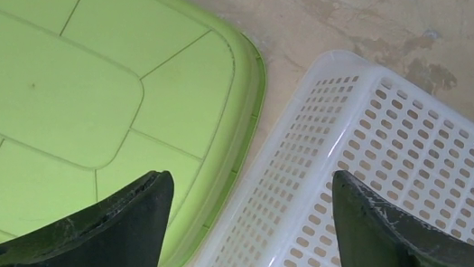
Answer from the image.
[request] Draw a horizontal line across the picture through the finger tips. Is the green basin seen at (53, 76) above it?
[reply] Yes.
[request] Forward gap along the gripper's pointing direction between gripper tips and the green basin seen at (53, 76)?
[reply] 14.6 cm from the fingertips.
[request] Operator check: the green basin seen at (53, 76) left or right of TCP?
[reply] Left for the green basin seen at (53, 76).
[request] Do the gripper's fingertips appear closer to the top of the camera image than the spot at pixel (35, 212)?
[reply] Yes.
